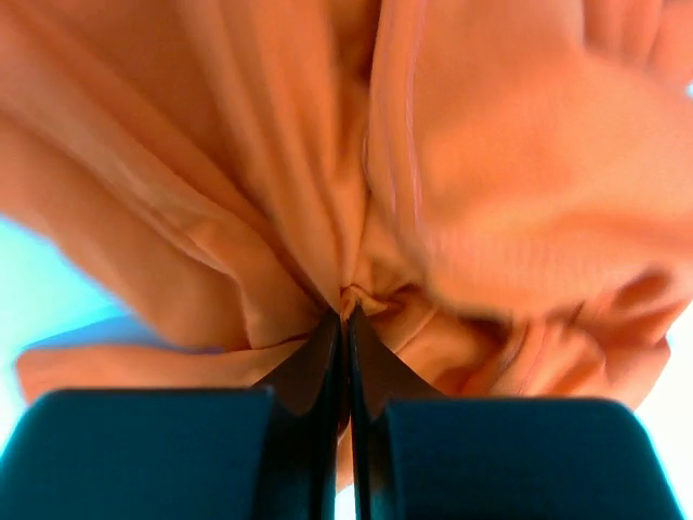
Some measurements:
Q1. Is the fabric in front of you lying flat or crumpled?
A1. Crumpled

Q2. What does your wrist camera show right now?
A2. A gripper with two dark fingers is pinching a bunched-up orange cloth over a pale, bright surface.

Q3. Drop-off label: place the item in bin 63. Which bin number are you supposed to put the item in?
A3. The item should go in bin 63.

Q4. depth of the orange-red shirt near (487,163)
(Unit: cm)
A4. 11.6

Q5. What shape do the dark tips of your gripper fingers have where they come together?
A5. They taper inward to a narrow point.

Q6. Give the 3D distance separating point (606,35) and the orange-red shirt near (487,163). (Unit: cm)
A6. 5.2

